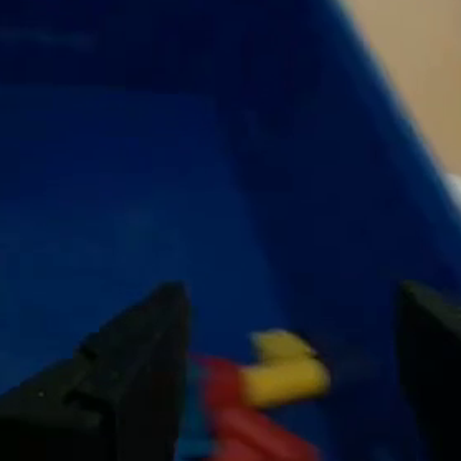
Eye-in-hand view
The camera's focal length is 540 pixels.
Ignoring left and right, is the yellow block near 281,382 up or down from the blue bin near 53,109 in the picture?
down
If the fingers spread to 2 centimeters, is the yellow block near 281,382 too wide for them?
Yes
Look at the yellow block near 281,382: is the blue bin near 53,109 to its left or its right in the photo?
left
right or left: where does the red block near 291,455 have to go to get to the blue bin near 53,109?
left
Picture-wise, does getting the red block near 291,455 to the blue bin near 53,109 require moving it down or up?
up
